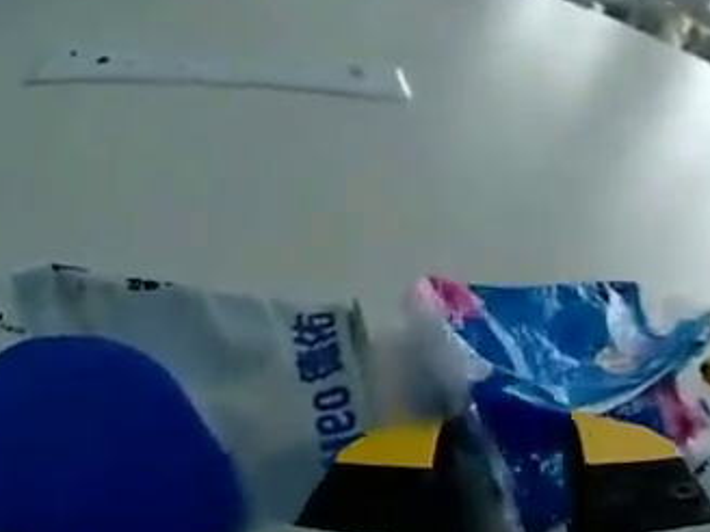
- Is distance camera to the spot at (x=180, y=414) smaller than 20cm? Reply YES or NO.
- YES
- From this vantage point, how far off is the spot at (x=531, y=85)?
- 39.3cm
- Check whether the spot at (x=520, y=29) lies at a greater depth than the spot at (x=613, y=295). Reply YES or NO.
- YES
